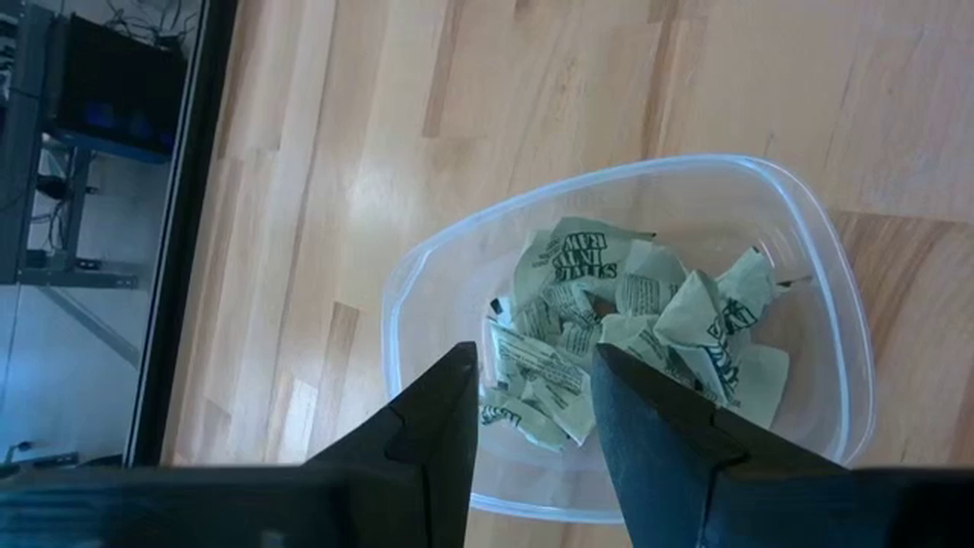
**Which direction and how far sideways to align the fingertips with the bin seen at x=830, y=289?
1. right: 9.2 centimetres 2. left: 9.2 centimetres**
1. right: 9.2 centimetres

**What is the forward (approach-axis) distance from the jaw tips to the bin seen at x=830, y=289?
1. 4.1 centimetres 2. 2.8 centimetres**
1. 4.1 centimetres

